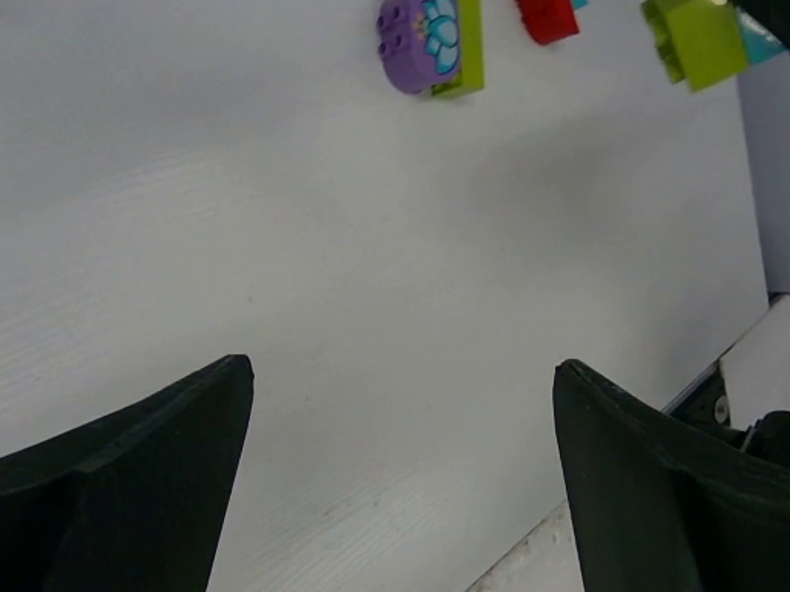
If this photo were printed on clear film and viewed from the back, would the lime green brick located at column 691, row 16 be on the right or left of the purple brick located at column 418, row 25?
Answer: left
Which direction, right or left, would the lime green brick located at column 691, row 16 travel in this view if relocated to the gripper's other side?
Answer: left
